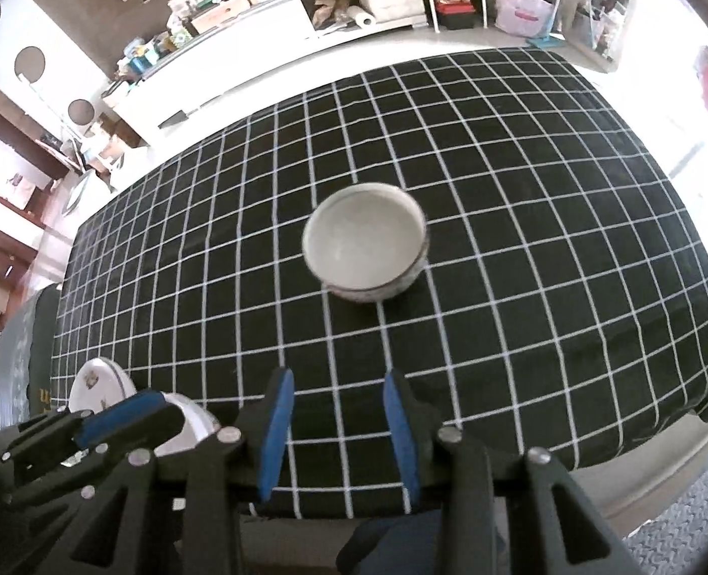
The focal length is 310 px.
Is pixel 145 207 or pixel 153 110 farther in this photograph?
pixel 153 110

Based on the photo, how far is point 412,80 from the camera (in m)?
0.398

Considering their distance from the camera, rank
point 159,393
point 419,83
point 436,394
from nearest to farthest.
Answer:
point 159,393 → point 436,394 → point 419,83

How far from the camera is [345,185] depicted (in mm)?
352

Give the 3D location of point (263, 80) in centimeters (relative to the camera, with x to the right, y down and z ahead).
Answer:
(-46.7, -111.2, 132.1)

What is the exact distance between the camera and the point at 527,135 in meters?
0.314

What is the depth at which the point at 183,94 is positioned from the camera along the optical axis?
1262 mm

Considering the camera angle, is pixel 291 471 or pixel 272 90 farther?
pixel 272 90

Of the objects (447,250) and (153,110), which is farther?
(153,110)

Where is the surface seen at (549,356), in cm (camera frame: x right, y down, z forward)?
(17.7, 6.0, 23.2)

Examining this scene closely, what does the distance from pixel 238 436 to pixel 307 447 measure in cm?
21.5

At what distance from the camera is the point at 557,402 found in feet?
0.705

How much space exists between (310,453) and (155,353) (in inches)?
9.89

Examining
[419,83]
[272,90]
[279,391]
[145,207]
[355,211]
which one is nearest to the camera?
[279,391]

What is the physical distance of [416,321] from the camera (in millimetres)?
277

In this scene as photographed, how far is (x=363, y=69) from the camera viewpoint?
114.6 centimetres

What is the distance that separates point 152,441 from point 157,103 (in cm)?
187.8

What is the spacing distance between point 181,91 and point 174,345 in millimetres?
1632

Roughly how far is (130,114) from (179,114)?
0.313 m

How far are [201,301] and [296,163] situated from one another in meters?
0.221

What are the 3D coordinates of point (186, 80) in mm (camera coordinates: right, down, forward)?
(-875, -1121, 1186)

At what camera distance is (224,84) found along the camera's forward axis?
1303 millimetres

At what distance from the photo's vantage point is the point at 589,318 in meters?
0.230
